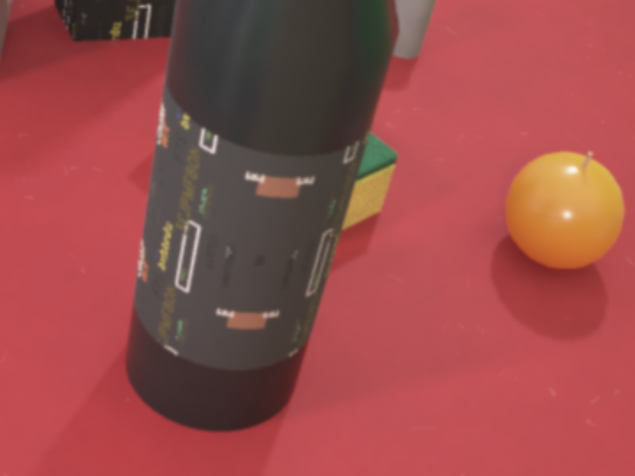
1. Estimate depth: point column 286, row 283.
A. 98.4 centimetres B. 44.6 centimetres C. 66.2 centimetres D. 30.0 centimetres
B
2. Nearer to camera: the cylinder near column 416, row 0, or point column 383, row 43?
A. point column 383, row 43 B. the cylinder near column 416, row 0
A
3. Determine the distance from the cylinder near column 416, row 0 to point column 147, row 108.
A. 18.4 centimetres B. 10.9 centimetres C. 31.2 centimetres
A
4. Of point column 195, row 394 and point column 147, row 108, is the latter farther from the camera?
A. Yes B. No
A
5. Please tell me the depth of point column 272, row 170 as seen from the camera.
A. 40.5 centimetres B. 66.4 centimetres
A
